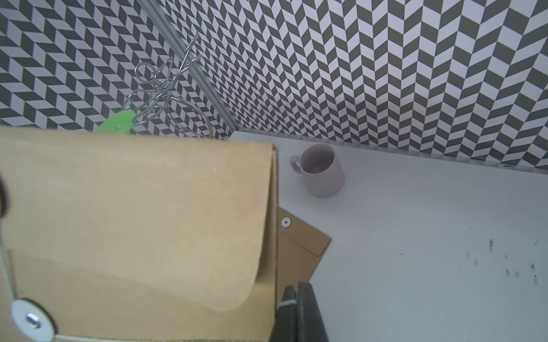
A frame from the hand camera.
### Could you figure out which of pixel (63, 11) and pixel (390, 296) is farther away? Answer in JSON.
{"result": "pixel (63, 11)"}

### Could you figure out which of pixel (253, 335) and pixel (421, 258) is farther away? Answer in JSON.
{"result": "pixel (421, 258)"}

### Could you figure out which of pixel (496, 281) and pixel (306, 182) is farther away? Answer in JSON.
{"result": "pixel (306, 182)"}

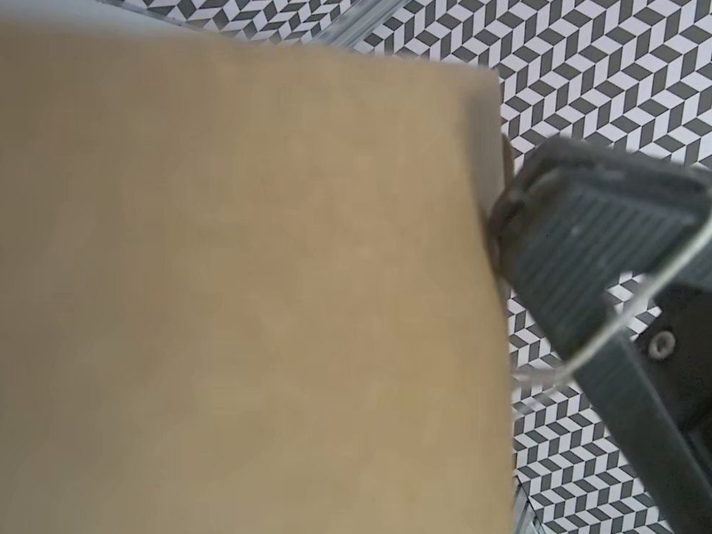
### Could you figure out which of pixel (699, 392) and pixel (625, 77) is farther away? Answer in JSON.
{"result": "pixel (625, 77)"}

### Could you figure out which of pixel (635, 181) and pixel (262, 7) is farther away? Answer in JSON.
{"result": "pixel (262, 7)"}

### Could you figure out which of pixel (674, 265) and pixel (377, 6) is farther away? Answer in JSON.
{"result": "pixel (377, 6)"}

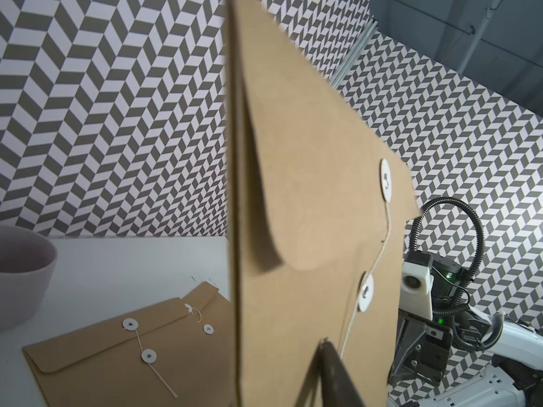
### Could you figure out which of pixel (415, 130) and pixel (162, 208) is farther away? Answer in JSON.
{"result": "pixel (415, 130)"}

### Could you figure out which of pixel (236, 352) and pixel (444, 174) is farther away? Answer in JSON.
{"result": "pixel (444, 174)"}

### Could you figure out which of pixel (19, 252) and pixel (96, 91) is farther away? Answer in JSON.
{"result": "pixel (96, 91)"}

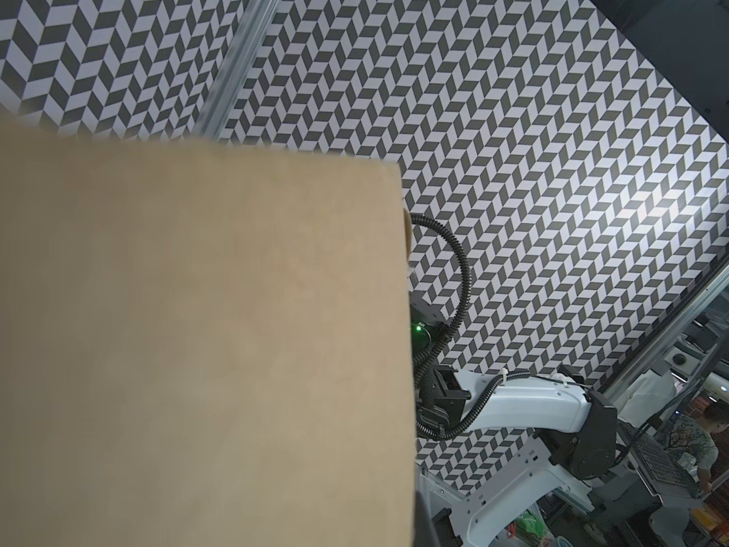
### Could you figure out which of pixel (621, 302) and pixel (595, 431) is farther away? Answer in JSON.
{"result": "pixel (621, 302)"}

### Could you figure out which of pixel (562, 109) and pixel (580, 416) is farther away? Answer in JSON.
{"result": "pixel (562, 109)"}

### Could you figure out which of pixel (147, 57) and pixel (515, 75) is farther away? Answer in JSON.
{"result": "pixel (515, 75)"}

